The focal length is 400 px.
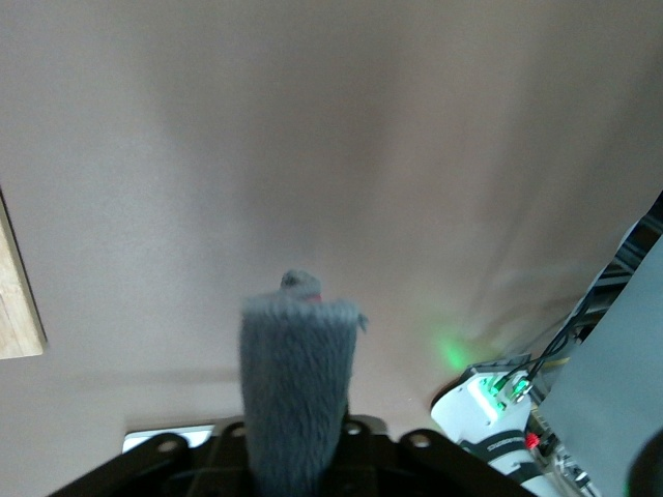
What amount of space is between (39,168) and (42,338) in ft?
0.645

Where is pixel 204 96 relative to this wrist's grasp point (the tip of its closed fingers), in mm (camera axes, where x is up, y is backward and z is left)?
(189, -172, 98)

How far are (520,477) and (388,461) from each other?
0.750 meters

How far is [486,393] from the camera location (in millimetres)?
757

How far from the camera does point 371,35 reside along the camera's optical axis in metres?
0.347

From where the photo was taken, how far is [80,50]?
29.1 centimetres

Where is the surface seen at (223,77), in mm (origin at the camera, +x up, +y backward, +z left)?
(144, -332, 92)

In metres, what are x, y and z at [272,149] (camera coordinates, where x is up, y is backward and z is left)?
(0.096, -0.381, 0.058)

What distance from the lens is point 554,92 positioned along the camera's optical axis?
43.5 cm

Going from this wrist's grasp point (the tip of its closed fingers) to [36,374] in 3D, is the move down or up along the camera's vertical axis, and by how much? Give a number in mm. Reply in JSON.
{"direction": "down", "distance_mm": 80}

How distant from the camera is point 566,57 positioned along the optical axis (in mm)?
413

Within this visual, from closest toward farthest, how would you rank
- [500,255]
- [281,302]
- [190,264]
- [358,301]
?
[281,302], [190,264], [358,301], [500,255]

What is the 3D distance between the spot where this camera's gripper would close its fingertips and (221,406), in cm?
48.5

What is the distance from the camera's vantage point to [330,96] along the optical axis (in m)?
0.369

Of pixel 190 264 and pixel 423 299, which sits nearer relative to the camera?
pixel 190 264

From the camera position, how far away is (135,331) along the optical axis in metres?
0.454

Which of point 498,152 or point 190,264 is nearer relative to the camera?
point 190,264

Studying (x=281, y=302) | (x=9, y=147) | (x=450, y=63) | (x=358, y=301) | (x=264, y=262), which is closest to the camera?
(x=281, y=302)

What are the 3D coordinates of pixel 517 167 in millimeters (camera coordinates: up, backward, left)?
(101, -484, -223)

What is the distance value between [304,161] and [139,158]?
149 mm

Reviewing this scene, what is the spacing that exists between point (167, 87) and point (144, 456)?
0.300m

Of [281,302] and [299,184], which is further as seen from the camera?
[299,184]

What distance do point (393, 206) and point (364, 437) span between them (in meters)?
0.368

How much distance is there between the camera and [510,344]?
0.755 m

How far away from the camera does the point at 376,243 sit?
48.7cm

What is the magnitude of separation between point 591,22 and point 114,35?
438mm

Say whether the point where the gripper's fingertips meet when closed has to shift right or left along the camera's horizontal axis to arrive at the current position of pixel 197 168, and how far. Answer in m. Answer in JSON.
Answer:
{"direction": "left", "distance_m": 0.115}
